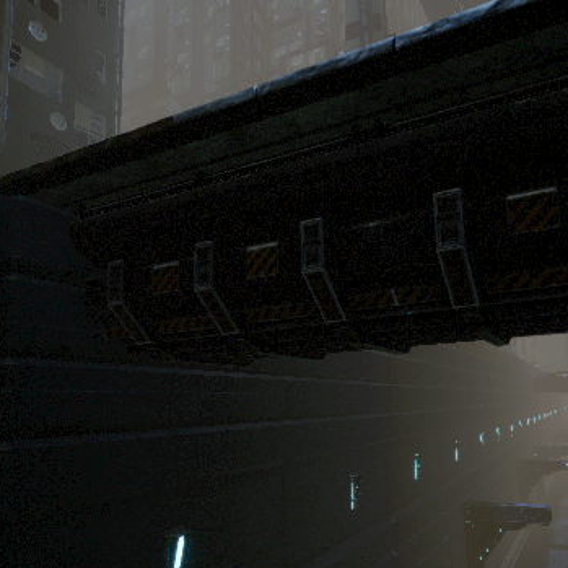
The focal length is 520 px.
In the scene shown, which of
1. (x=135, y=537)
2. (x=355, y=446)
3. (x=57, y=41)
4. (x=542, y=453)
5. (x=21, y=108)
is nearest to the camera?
(x=135, y=537)

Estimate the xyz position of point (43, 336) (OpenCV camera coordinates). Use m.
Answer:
(-2.76, 0.64, 6.34)

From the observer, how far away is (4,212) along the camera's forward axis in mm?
6440

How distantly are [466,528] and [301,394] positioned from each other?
15.2 m

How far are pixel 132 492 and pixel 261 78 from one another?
191 feet

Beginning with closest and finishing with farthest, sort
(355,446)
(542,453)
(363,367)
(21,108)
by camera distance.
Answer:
(355,446), (363,367), (21,108), (542,453)

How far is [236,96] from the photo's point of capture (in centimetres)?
478

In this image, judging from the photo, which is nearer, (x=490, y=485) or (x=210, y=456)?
(x=210, y=456)

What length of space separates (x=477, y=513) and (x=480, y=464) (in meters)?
6.28

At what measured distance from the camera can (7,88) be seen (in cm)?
1716

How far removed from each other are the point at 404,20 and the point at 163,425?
69982 millimetres

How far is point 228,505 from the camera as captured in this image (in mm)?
8929

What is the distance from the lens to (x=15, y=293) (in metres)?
6.17

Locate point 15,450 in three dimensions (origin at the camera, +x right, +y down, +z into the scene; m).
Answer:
(-2.88, 1.83, 5.83)

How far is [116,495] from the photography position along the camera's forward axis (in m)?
6.83

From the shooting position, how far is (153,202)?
6184 mm

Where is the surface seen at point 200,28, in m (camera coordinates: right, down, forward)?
(-9.55, -30.45, 67.03)

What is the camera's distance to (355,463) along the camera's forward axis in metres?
13.5

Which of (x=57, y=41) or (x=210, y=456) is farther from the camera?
(x=57, y=41)

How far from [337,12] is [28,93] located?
46.2 metres

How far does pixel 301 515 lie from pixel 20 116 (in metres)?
15.3

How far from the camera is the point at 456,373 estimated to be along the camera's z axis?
77.7 ft
